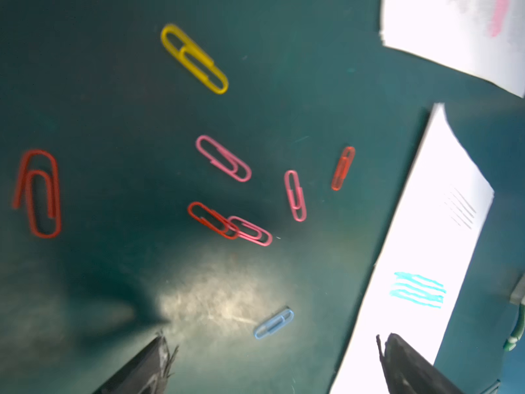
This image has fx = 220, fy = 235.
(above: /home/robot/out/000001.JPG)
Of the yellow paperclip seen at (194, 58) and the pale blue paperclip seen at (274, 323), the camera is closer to the yellow paperclip.
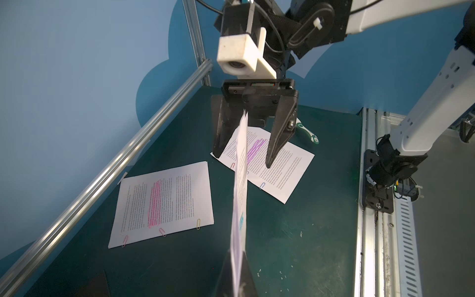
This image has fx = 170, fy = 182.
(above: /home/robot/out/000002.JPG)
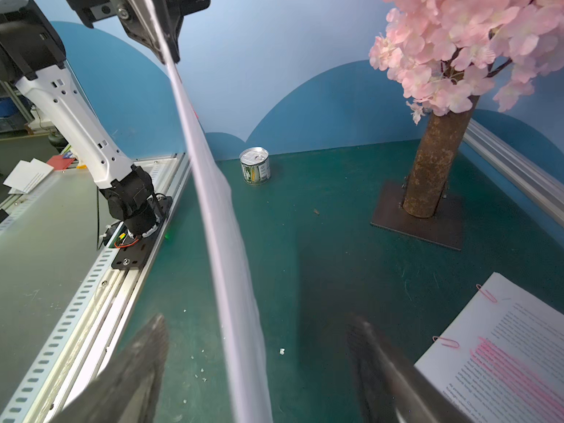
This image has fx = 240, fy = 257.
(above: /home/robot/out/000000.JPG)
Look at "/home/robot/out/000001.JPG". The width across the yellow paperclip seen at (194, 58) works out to 10mm.
